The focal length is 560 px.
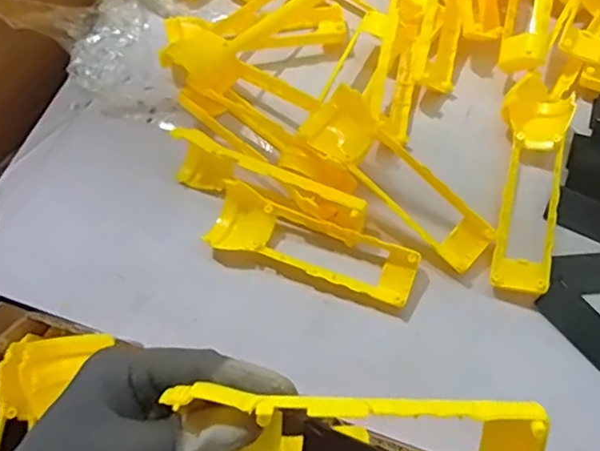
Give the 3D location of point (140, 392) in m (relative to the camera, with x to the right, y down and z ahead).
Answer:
(-0.065, 0.070, 0.262)

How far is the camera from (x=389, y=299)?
414 mm

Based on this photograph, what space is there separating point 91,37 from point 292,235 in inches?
10.80

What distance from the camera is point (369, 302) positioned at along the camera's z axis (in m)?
0.419

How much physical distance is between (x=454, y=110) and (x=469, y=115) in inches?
0.53

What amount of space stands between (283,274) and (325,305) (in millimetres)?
39

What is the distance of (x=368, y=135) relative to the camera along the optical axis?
0.416 m

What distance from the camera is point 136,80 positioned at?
1.781 feet

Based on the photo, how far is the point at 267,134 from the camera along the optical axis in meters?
0.492

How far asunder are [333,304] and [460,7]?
274mm

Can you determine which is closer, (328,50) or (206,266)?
(206,266)

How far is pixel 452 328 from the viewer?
1.353 ft

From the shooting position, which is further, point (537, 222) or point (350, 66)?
point (350, 66)

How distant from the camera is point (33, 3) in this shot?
1.690 ft

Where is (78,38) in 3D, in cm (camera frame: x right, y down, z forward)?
(-19.9, -17.5, 54.9)

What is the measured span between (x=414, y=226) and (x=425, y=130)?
101 millimetres

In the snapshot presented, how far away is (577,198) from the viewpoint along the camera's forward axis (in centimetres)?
41.9

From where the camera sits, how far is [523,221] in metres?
0.425

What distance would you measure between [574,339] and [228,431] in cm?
26.5

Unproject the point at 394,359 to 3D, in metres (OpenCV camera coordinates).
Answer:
(0.072, 0.097, 0.416)
